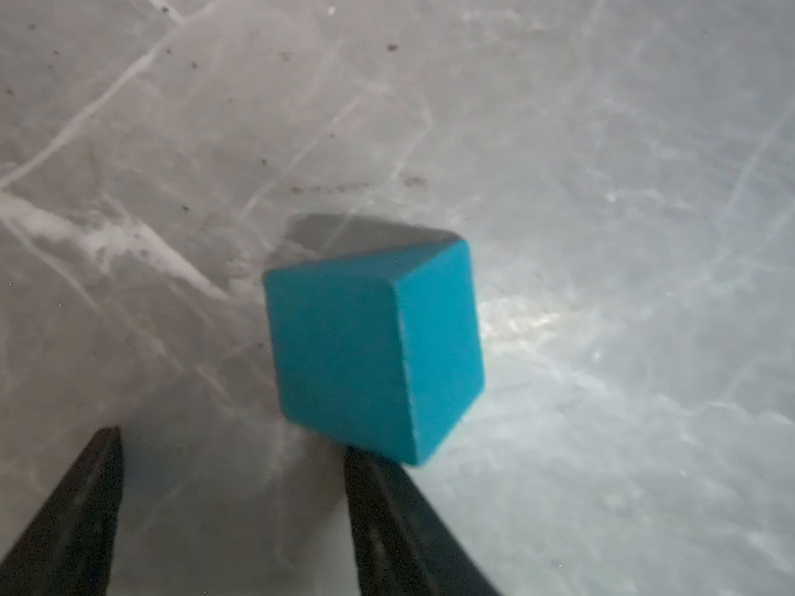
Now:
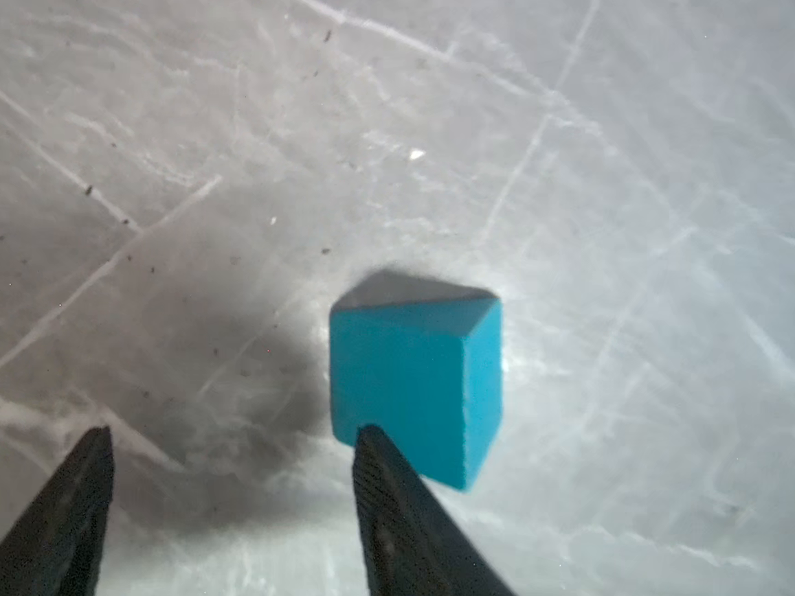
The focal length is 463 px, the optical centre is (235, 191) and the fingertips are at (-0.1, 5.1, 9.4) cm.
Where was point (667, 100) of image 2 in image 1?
out of view
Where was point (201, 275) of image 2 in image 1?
[248, 73]
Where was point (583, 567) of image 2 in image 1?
[709, 450]
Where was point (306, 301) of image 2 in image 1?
[369, 106]
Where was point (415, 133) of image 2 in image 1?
out of view
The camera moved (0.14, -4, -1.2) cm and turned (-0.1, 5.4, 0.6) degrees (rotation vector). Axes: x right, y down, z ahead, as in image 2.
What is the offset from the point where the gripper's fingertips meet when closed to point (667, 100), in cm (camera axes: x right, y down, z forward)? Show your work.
Same point in image 1: out of view, so can't triangulate
Estimated depth ≈ 11.2 cm
Right of the camera = (x - centre x) · depth / focal length = (667 - 235) · 11.2 / 463 = 10.5 cm
Down from the camera = (y - centre y) · depth / focal length = (100 - 191) · 11.2 / 463 = -2.2 cm
Offset = (right, down, depth) - fingertips = (10.5, -2.2, 11.2) - (-0.1, 5.1, 9.4) = (10.6, -7.3, 1.8) cm
Between the fingers? no
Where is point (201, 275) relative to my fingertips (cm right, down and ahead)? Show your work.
Same point in image 1: (248, 73)
Lens distortion: small
Without the rotation = (248, 73) rotated by (0.1, -5.4, -0.6) degrees = (203, 72)
Disparity in y = 72 - 275 = -203 px
Pixels from centre = 72 - 191 = -119 px
Depth = (focal length · move down - pixels from centre · move ahead) / disparity = (463 · (-4) - (-119) · (-1.2)) / (-203) = (-1852 - 142.8) / (-203) = -1994.8 / (-203) = 9.8 cm
Right of the camera = (x - centre x) · depth / focal length = (201 - 235) · 9.8 / 463 = -0.7 cm
Down from the camera = (y - centre y) · depth / focal length = (275 - 191) · 9.8 / 463 = 1.8 cm
Offset = (right, down, depth) - fingertips = (-0.7, 1.8, 9.8) - (-0.1, 5.1, 9.4) = (-0.6, -3.3, 0.4) cm
Between the fingers? no
